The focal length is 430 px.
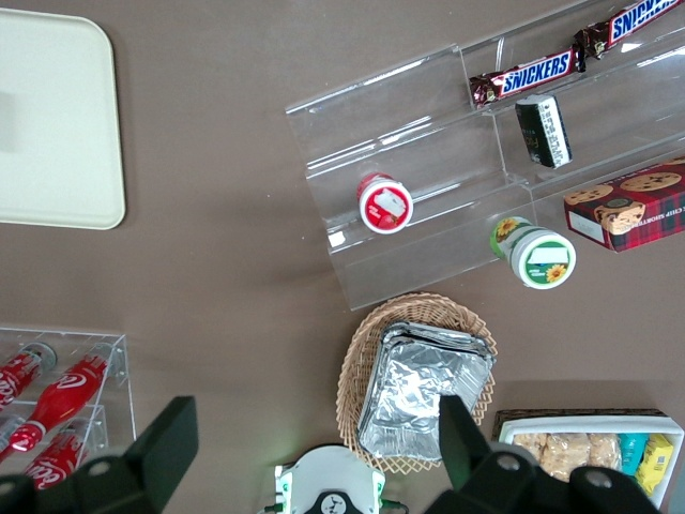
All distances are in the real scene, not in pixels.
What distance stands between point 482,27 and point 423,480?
705 millimetres

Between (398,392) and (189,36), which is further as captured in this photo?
(398,392)

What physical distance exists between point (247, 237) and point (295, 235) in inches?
2.68

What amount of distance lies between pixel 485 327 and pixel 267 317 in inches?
12.83

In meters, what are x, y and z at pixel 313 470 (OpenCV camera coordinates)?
(-0.058, 0.348, 0.684)

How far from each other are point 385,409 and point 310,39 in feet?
1.613

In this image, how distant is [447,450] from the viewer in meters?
0.128

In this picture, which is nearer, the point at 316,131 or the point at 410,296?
the point at 316,131

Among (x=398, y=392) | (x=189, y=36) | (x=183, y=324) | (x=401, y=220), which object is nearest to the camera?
(x=401, y=220)

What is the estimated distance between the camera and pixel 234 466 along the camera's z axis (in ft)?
2.340

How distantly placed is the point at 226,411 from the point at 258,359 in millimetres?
109

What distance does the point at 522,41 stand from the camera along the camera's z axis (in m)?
0.535

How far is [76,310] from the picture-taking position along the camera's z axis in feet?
2.046

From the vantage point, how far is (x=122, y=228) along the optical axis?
58.7 cm

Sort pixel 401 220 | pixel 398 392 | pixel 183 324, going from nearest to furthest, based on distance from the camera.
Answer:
pixel 401 220 → pixel 398 392 → pixel 183 324

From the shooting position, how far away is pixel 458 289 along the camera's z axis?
2.085ft

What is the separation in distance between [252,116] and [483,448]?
520 mm

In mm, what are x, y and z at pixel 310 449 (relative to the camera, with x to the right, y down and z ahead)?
(-63, 325, 708)

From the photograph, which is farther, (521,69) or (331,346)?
(331,346)

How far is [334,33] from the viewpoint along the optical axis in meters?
0.521

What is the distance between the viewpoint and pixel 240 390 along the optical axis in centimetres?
67.3

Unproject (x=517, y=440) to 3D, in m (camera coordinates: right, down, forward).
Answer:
(0.271, 0.301, 0.688)

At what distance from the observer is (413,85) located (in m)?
0.542
